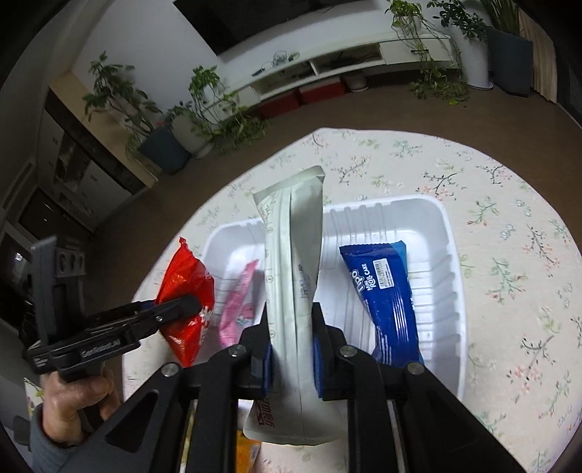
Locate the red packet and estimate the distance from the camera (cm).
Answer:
[185,291], 17.7 cm

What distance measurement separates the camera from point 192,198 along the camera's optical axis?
1.55 m

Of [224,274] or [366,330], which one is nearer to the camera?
[366,330]

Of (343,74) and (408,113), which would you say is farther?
(343,74)

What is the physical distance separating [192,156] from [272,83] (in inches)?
44.61

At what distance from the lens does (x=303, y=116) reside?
4.724ft

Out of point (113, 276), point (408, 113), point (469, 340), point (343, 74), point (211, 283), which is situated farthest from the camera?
point (113, 276)

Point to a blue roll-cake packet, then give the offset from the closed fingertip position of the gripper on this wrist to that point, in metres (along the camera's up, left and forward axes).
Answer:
(389, 302), offset (0.002, -0.067, 0.014)

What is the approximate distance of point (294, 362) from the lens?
8.1 centimetres

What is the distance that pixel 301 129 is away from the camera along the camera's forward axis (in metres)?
1.34

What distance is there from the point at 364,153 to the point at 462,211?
0.16 m

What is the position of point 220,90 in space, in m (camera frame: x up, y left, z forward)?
(1.360, 0.594, 1.436)

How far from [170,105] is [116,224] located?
1.98 meters

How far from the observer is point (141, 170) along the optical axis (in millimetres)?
2202

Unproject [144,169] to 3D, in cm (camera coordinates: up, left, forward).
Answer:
(104.4, 185.1, 221.7)

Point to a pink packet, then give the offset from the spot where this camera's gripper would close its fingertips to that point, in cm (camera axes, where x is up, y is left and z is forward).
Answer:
(239, 305), offset (-1.6, 5.2, 8.5)

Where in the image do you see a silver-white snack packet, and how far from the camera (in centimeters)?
(297,254), 10.3 centimeters

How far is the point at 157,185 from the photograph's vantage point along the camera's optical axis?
2280 mm

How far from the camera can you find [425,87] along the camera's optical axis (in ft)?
3.29

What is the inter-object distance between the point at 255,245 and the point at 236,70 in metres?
1.94

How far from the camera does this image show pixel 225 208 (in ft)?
1.19
